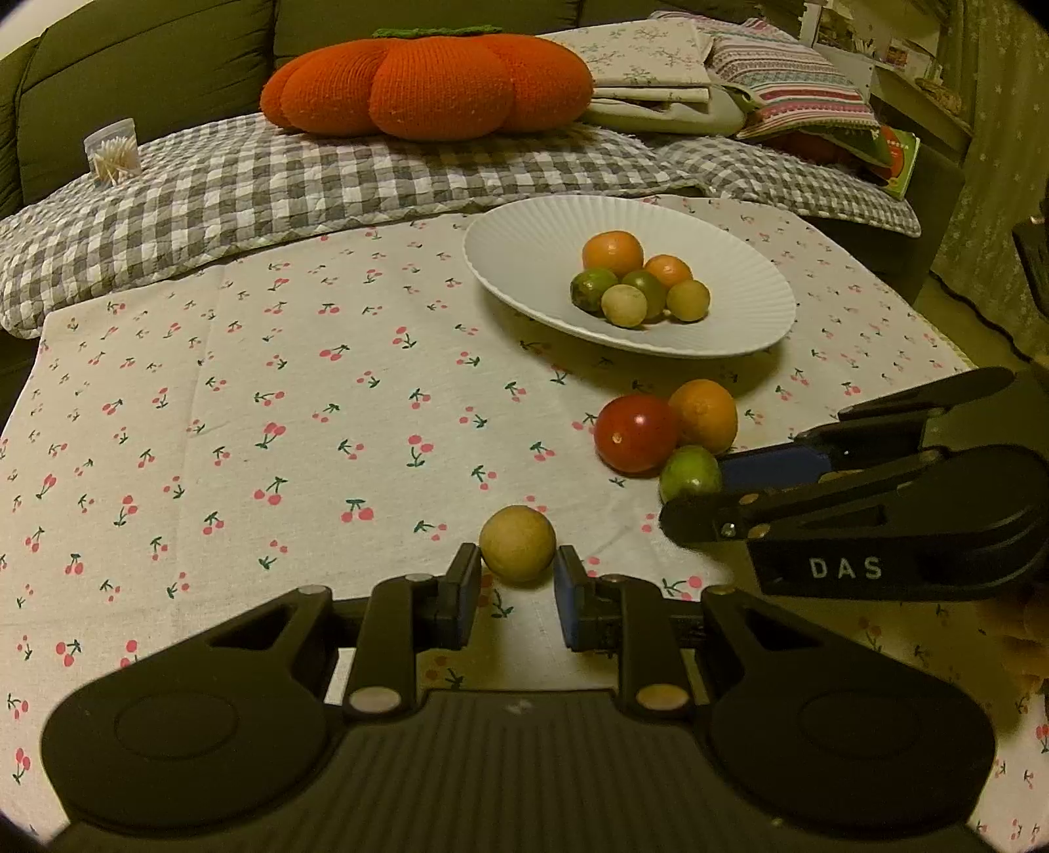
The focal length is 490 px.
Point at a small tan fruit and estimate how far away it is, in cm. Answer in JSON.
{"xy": [516, 553], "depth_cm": 15.3}
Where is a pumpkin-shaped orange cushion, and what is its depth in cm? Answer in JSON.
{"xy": [427, 86], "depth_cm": 32.4}
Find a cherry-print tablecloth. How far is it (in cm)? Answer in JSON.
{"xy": [276, 407], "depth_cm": 23.0}
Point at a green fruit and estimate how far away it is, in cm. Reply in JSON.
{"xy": [690, 474], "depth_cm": 18.9}
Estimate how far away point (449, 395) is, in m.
0.238
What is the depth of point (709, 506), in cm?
16.3
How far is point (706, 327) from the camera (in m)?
0.270
